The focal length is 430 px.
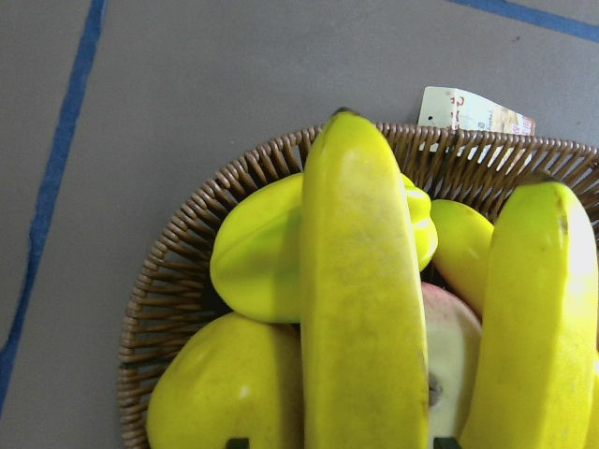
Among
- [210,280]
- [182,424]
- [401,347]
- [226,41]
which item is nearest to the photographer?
[401,347]

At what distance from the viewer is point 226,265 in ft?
0.58

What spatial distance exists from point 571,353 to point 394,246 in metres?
0.07

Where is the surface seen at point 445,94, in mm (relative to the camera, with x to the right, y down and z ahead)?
(85, -76, 255)

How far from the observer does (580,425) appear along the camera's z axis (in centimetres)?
13.8

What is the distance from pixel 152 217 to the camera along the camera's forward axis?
0.24 meters

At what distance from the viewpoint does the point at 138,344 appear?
0.19 metres

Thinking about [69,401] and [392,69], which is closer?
[69,401]

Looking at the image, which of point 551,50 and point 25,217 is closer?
point 25,217

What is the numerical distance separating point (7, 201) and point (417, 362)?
22.2 centimetres

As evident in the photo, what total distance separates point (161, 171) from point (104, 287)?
0.07 m

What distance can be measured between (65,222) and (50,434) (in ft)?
0.36

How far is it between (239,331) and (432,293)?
80mm

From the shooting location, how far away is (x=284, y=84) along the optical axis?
24.8cm

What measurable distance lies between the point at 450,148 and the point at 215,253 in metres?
0.12

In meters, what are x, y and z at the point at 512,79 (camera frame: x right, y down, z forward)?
(0.129, -0.088, 0.264)

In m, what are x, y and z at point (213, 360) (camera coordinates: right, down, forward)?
(-0.033, 0.052, 0.163)

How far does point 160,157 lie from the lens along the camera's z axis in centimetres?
23.9

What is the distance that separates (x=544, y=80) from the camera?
0.872 feet

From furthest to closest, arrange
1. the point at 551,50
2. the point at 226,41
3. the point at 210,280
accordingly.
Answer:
the point at 551,50 → the point at 226,41 → the point at 210,280

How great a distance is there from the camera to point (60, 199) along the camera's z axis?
0.23m

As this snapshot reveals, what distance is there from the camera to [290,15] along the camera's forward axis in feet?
0.82

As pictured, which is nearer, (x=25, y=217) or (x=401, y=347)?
(x=401, y=347)
